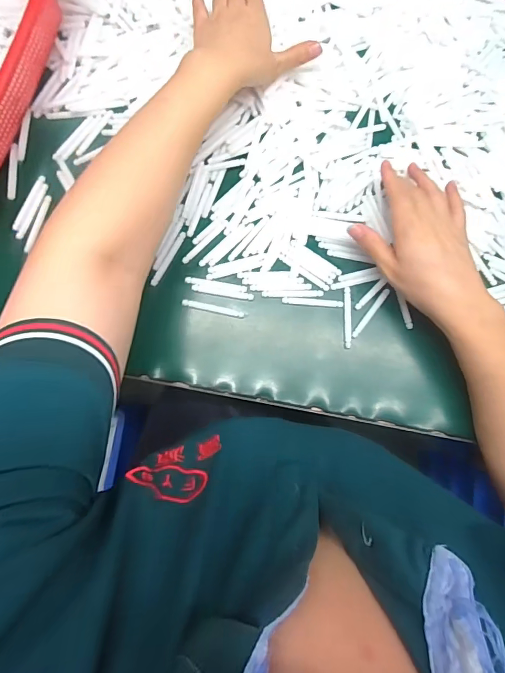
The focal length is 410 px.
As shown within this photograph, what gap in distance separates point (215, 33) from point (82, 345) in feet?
0.980

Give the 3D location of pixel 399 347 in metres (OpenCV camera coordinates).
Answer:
(0.144, 0.009, 0.391)

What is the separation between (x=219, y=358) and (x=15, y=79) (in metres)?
0.320

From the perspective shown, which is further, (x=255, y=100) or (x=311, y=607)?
(x=255, y=100)

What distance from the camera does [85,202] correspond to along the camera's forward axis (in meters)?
0.276

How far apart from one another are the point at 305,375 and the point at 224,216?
0.576 ft

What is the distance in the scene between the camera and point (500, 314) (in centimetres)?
32.4

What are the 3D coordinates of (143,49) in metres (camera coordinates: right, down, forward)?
(-0.115, -0.306, 0.417)

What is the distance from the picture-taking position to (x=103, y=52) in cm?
42.0

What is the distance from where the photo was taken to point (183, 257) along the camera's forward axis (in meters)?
0.402

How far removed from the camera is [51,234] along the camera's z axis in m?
0.272

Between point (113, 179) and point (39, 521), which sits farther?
point (113, 179)

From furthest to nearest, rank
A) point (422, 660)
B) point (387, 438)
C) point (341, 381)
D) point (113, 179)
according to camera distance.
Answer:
point (387, 438), point (341, 381), point (113, 179), point (422, 660)

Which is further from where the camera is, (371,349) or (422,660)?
(371,349)

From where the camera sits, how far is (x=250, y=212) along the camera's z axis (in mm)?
405

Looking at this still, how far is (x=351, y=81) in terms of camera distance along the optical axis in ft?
1.340

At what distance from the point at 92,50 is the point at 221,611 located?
0.501 metres

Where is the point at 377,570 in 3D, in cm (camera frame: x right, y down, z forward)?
(6.5, 11.7, 22.1)

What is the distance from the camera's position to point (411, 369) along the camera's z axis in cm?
39.0

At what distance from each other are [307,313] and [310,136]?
0.189m

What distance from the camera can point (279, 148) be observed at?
1.331 feet

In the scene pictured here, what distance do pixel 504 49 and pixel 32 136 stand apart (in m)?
0.527

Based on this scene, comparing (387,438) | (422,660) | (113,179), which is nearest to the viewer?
(422,660)
